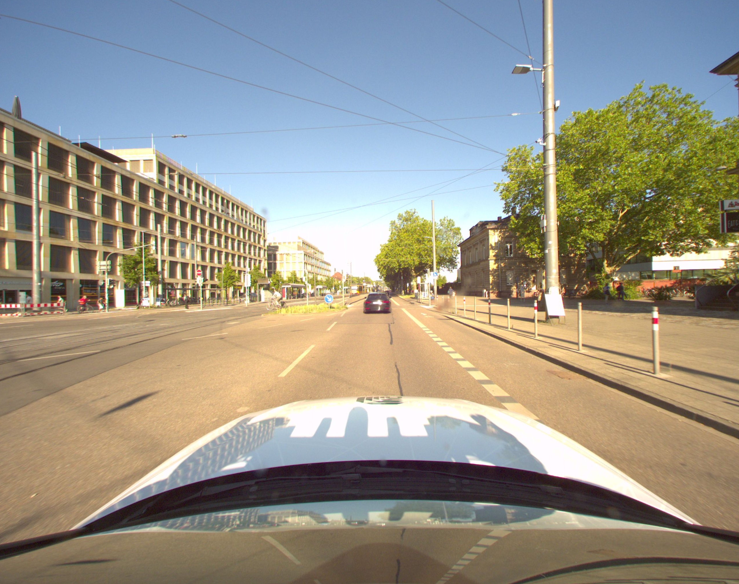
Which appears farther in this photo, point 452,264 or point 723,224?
point 452,264

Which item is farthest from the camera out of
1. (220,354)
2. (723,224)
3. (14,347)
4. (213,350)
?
(723,224)

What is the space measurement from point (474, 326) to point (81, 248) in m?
45.8

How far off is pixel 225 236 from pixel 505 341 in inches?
2724

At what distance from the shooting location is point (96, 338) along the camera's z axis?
10.2 meters

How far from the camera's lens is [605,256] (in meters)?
31.1

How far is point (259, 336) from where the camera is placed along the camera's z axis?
9.88 metres

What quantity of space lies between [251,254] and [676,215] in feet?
259

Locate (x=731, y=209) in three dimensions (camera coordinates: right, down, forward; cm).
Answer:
(1436, -324, 1073)

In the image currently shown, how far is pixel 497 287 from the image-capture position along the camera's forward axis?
125 ft

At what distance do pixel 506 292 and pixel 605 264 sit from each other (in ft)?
35.9

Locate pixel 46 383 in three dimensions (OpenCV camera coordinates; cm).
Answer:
(-556, 155, 496)

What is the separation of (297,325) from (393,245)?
42828 mm

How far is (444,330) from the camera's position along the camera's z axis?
1065 cm

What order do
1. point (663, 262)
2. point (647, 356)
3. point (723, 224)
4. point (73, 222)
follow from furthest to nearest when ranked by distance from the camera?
point (663, 262) → point (73, 222) → point (723, 224) → point (647, 356)

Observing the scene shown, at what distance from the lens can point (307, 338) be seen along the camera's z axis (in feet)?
30.5

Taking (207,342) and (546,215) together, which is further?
(546,215)

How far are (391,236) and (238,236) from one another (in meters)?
39.0

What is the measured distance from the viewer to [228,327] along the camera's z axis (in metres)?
12.7

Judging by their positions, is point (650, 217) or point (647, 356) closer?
point (647, 356)

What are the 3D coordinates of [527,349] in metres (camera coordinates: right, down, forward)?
(4.01, 1.44, 7.01)

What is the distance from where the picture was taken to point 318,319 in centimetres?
1547

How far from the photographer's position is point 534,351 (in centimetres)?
669
